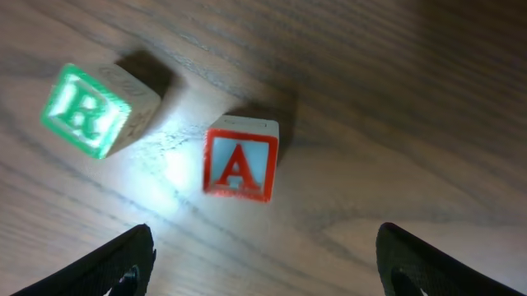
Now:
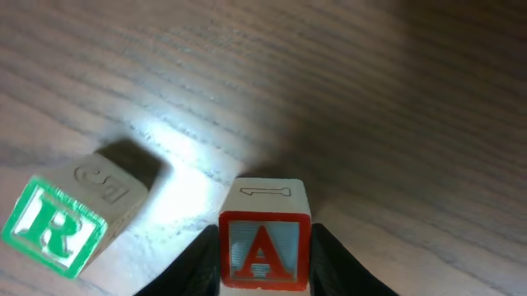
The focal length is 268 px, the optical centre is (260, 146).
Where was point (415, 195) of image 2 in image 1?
[395, 105]
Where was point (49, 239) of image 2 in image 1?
[79, 122]
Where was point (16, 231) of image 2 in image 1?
[51, 114]
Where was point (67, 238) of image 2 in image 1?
[95, 121]
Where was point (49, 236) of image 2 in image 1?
[80, 119]
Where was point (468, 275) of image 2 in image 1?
[440, 180]
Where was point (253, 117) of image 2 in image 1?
[254, 31]
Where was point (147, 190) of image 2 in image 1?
[160, 99]
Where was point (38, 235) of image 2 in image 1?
[70, 118]
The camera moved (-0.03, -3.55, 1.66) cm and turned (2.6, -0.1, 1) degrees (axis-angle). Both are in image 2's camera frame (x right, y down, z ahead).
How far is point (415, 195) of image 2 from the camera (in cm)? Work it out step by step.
Same point in image 1: (395, 105)
Lens distortion: small
Without the rotation = (395, 105) rotated by (-2.6, 0.1, -1) degrees = (394, 115)
Disparity in y = 115 - 195 = -80 px
Pixels from centre = 115 - 146 = -31 px
Depth = (focal length * move down - pixels from centre * move ahead) / disparity = (268 * (-3.55) - (-31) * 1.66) / (-80) = (-951.4 - (-51.46)) / (-80) = -899.94 / (-80) = 11.2 cm
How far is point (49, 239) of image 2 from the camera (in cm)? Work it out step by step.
Same point in image 1: (79, 122)
Lens distortion: small
Without the rotation = (79, 122) rotated by (-2.6, 0.1, -1) degrees = (80, 137)
Disparity in y = 137 - 239 = -102 px
Pixels from centre = 137 - 146 = -9 px
Depth = (focal length * move down - pixels from centre * move ahead) / disparity = (268 * (-3.55) - (-9) * 1.66) / (-102) = (-951.4 - (-14.94)) / (-102) = -936.46 / (-102) = 9.2 cm
